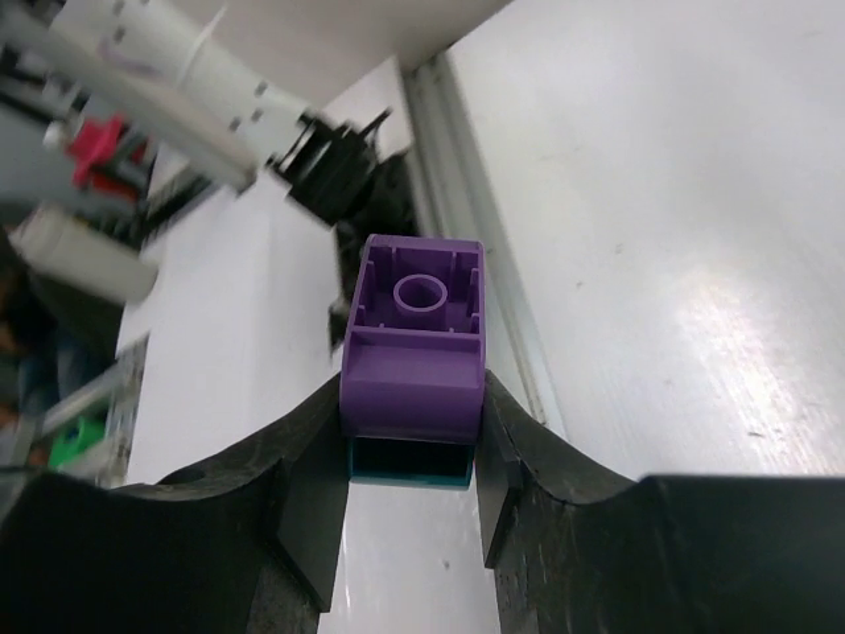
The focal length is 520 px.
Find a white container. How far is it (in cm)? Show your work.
Location: (57, 245)
Edge pixels: (67, 282), (97, 234)
Apparent span = √((97 - 67)² + (282 - 234)²) = 57 px
True span ≈ 8.5 cm
Depth = focal length × true span / apparent span = 520 × 8.5 / 57 = 77.5 cm
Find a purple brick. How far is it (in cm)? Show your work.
Location: (412, 377)
Edge pixels: (346, 334), (483, 343)
Apparent span = √((483 - 346)² + (343 - 334)²) = 137 px
True span ≈ 3.1 cm
Depth = focal length × true span / apparent span = 520 × 3.1 / 137 = 11.8 cm
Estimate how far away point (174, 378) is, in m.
0.694
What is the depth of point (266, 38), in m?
0.661
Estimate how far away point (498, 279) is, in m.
0.459
